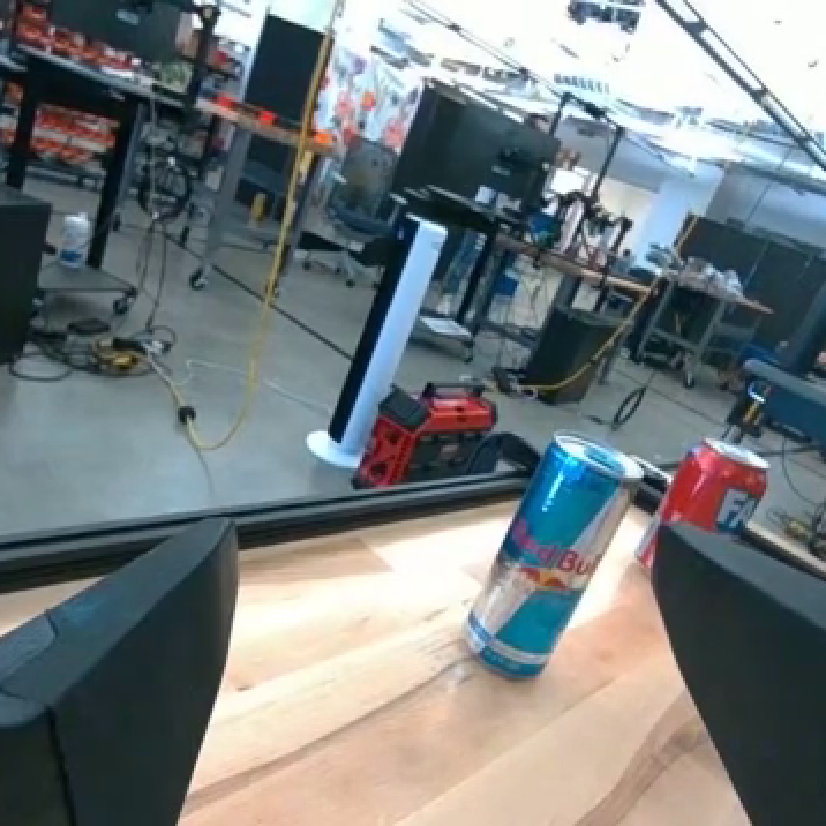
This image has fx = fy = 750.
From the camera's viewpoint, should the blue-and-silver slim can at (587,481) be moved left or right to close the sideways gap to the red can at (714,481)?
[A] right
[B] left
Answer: [A] right
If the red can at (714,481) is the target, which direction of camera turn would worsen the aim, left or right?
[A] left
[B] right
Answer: [A] left
